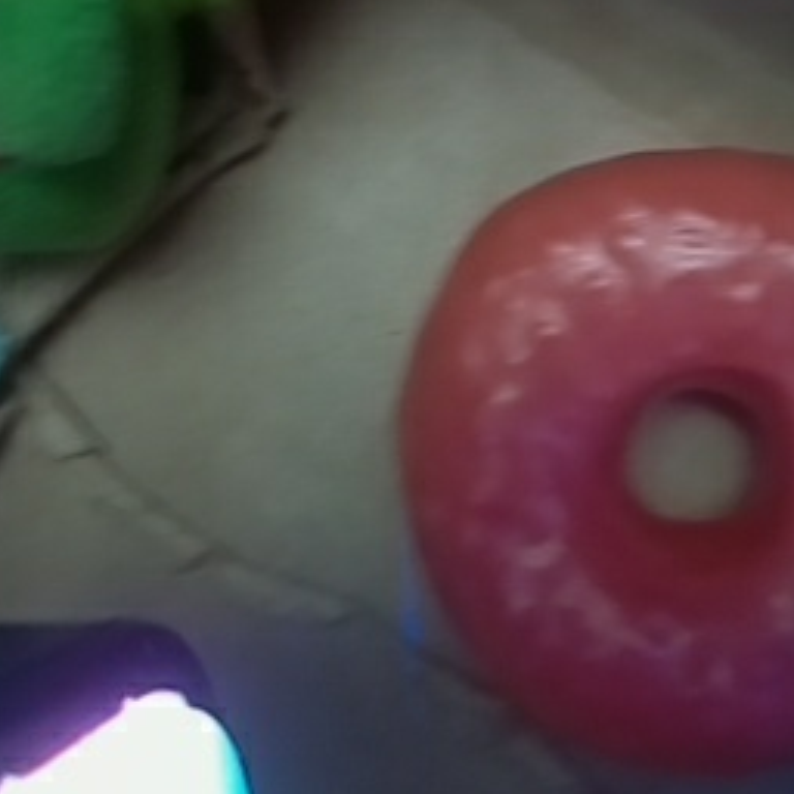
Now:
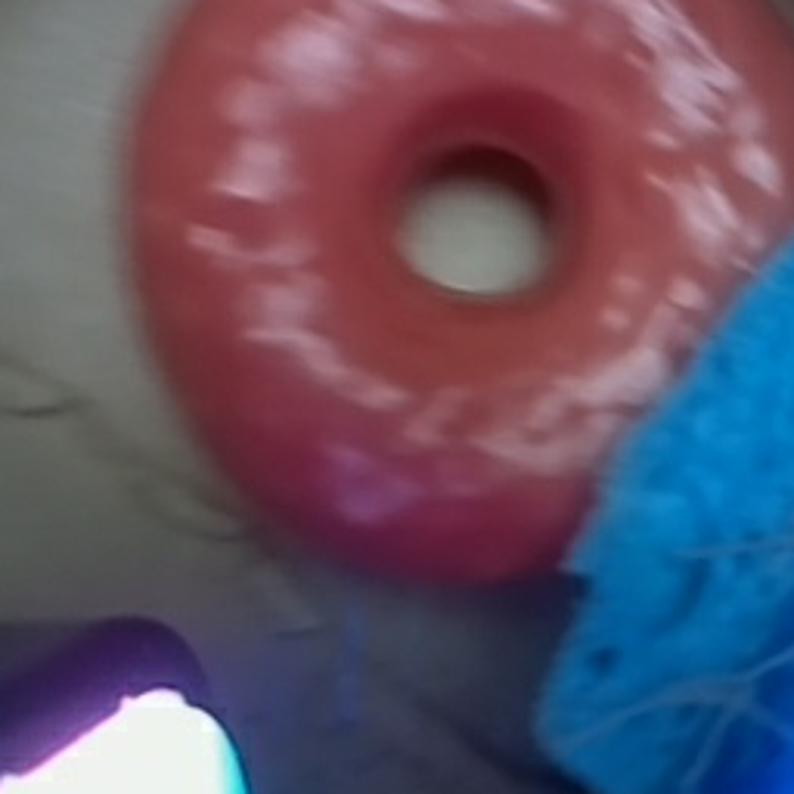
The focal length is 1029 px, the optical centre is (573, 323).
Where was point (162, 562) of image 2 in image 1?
[440, 737]
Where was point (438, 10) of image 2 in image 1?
[625, 282]
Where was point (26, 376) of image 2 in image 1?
[316, 595]
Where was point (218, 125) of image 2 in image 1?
[451, 408]
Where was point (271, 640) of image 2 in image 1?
out of view
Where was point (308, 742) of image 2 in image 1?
out of view
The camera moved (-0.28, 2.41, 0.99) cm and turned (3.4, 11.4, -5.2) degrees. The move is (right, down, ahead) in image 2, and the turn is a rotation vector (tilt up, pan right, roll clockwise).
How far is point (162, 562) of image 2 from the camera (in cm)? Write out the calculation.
In image 1: (440, 737)
Lens distortion: small
Corrected for the turn = (440, 737) rotated by (-3.4, -11.4, 5.2) degrees = (173, 809)
Shift in y = 809 − 562 = 247 px
Pixels from centre = 809 − 323 = 486 px
Depth = (focal length × move down − pixels from centre × move ahead) / shift = (1029 × 2.41 − 486 × 0.99) / 247 = (2479.89 − 481.14) / 247 = 1998.75 / 247 = 8.1 cm
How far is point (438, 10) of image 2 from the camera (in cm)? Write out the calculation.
In image 1: (625, 282)
Lens distortion: small
Corrected for the turn = (625, 282) rotated by (-3.4, -11.4, 5.2) degrees = (420, 339)
Shift in y = 339 − 10 = 329 px
Pixels from centre = 339 − 323 = 16 px
Depth = (focal length × move down − pixels from centre × move ahead) / shift = (1029 × 2.41 − 16 × 0.99) / 329 = (2479.89 − 15.84) / 329 = 2464.05 / 329 = 7.5 cm
